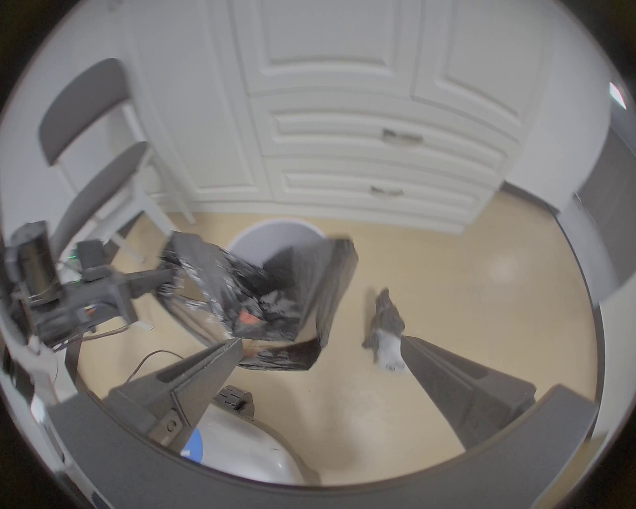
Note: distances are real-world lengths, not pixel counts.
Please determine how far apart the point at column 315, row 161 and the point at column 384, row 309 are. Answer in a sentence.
A string stretched from the point at column 315, row 161 to the point at column 384, row 309 would measure 44.5cm.
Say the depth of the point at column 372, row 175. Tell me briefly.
The point at column 372, row 175 sits 48.4cm from the camera.
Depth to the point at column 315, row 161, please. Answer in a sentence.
The camera sees the point at column 315, row 161 at a depth of 47.1cm.
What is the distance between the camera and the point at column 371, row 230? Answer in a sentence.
The distance between the lens and the point at column 371, row 230 is 64.0cm.
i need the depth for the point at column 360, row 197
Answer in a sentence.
The point at column 360, row 197 is at a depth of 56.1cm.
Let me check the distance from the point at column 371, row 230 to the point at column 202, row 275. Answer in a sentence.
Measured point to point, the point at column 371, row 230 and the point at column 202, row 275 are 58.2cm apart.
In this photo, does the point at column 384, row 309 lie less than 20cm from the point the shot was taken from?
No.
